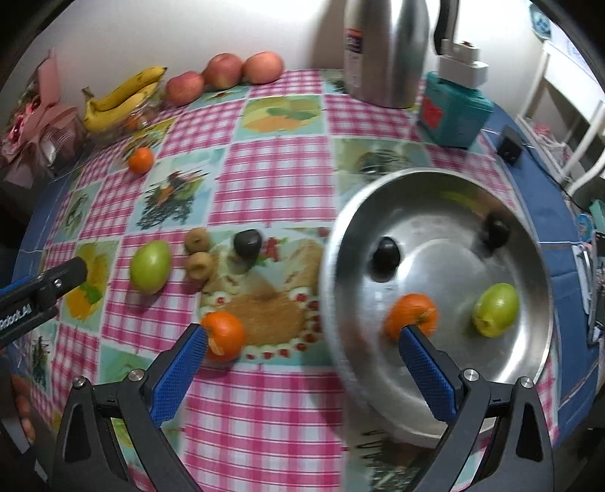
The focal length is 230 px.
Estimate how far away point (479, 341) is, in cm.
14.8
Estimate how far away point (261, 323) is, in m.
0.17
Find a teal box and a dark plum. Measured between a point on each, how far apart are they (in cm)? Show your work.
Teal box: pixel (454, 110), depth ~ 18.3 cm
Dark plum: pixel (248, 242), depth ~ 17.9 cm
Gap across the image ~ 27.1 cm
Depth gap = 18.3 - 17.9 = 0.4 cm
Distance = sqrt(gap across the image**2 + depth gap**2) = sqrt(27.1**2 + 0.4**2) = 27.1 cm
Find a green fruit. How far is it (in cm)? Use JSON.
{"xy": [495, 310], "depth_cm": 12.7}
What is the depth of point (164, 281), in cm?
17.9
